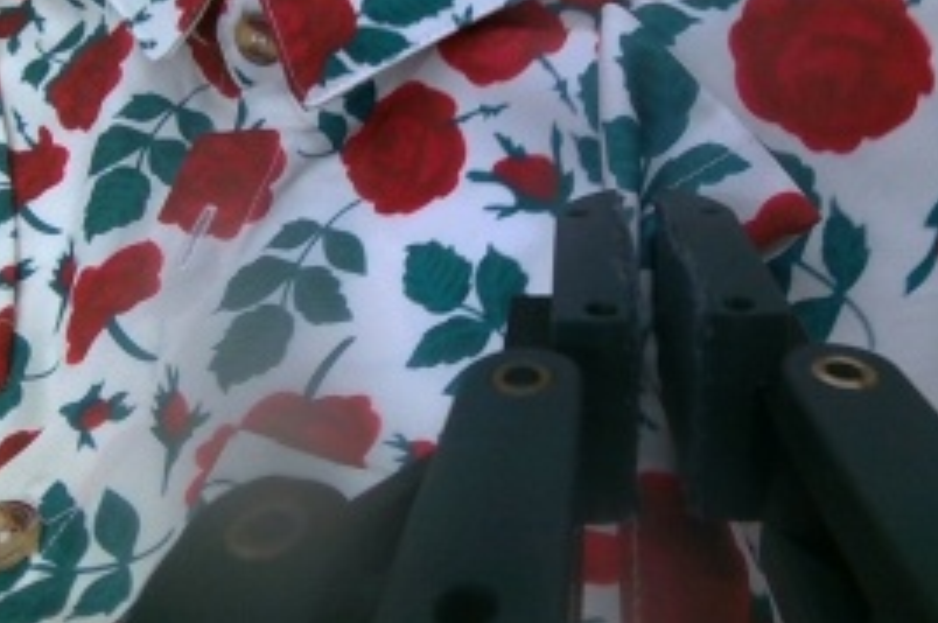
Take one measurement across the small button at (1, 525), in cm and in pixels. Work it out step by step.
Actual size ~ 1.3 cm
Endpoints: (1, 502), (1, 568)
Size in the image = 568 - 502 = 66 px
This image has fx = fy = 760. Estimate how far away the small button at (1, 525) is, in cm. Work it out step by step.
Distance = focal length * actual size / size in the image = 760 * 1.3 / 66 = 15.0 cm
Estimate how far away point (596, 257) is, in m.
0.09
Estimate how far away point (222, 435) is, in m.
0.15
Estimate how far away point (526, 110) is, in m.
0.18
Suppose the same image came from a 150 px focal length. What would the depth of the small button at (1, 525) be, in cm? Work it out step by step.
Distance = focal length * actual size / size in the image = 150 * 1.3 / 66 = 3.0 cm
